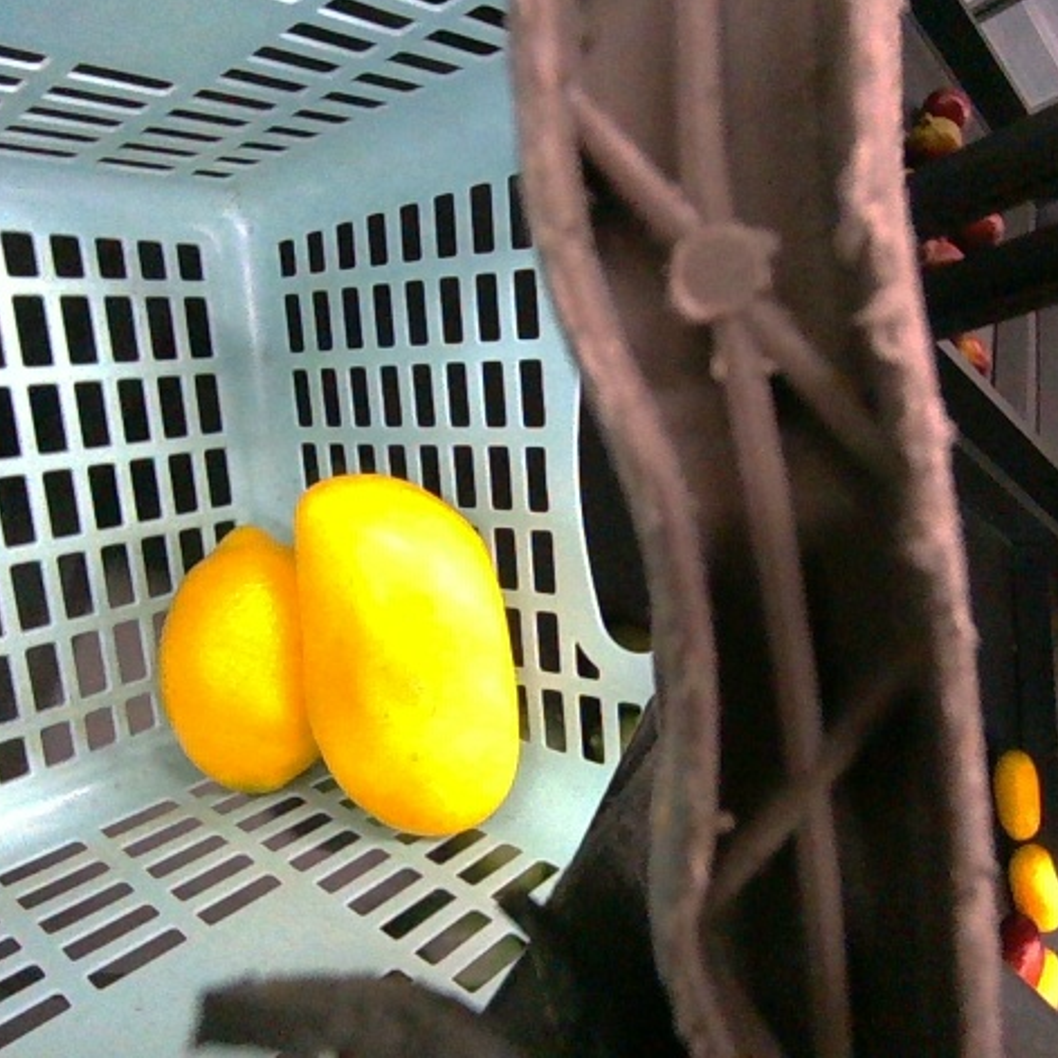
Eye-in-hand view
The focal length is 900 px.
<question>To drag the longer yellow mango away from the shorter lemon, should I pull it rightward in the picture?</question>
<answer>Yes.</answer>
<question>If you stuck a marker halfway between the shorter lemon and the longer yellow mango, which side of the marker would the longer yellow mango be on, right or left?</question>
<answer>Right.</answer>
